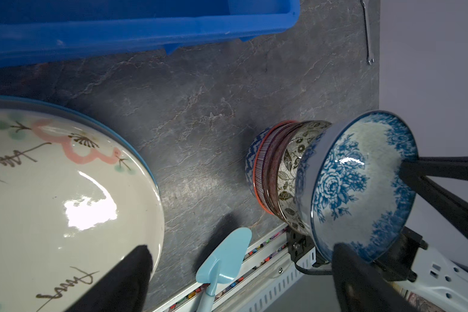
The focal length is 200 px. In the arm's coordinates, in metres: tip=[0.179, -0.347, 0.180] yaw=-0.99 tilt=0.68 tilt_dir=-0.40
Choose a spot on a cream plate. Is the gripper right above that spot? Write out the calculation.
Cream plate: at (51, 195)
Where the gripper would land: (153, 175)
Gap right in the image ~ -0.082 m
Gap up in the image ~ 0.004 m
Image right, in the arm's axes = (cos(yaw), sin(yaw)) = (cos(-0.99), sin(-0.99)) = (0.549, -0.836)
Image up, in the arm's axes = (-sin(yaw), cos(yaw)) = (0.836, 0.549)
Move = gap right * image right + gap up * image up = -0.082 * (0.549, -0.836) + 0.004 * (0.836, 0.549) = (-0.042, 0.071) m
Target = tip + move = (0.179, -0.347) + (-0.042, 0.071) = (0.137, -0.276) m
Length of the move = sqrt((-0.042)**2 + 0.071**2) = 0.082 m
Lined up (within 0.02 m)? 0.082 >= 0.02, so no
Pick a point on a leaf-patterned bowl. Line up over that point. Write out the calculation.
Leaf-patterned bowl: at (354, 200)
Where the gripper would land: (153, 175)
Gap right in the image ~ 0.160 m
Gap up in the image ~ -0.017 m
Image right, in the arm's axes = (cos(yaw), sin(yaw)) = (cos(-0.99), sin(-0.99)) = (0.549, -0.836)
Image up, in the arm's axes = (-sin(yaw), cos(yaw)) = (0.836, 0.549)
Move = gap right * image right + gap up * image up = 0.160 * (0.549, -0.836) + (-0.017) * (0.836, 0.549) = (0.074, -0.143) m
Target = tip + move = (0.179, -0.347) + (0.074, -0.143) = (0.253, -0.490) m
Length of the move = sqrt(0.074**2 + (-0.143)**2) = 0.161 m
Lined up already (within 0.02 m)? 0.161 >= 0.02, so no
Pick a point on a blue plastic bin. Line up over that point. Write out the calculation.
Blue plastic bin: at (25, 13)
Where the gripper would land: (153, 175)
Gap right in the image ~ -0.091 m
Gap up in the image ~ 0.137 m
Image right, in the arm's axes = (cos(yaw), sin(yaw)) = (cos(-0.99), sin(-0.99)) = (0.549, -0.836)
Image up, in the arm's axes = (-sin(yaw), cos(yaw)) = (0.836, 0.549)
Move = gap right * image right + gap up * image up = -0.091 * (0.549, -0.836) + 0.137 * (0.836, 0.549) = (0.065, 0.151) m
Target = tip + move = (0.179, -0.347) + (0.065, 0.151) = (0.244, -0.196) m
Length of the move = sqrt(0.065**2 + 0.151**2) = 0.164 m
Lined up already (within 0.02 m)? 0.164 >= 0.02, so no
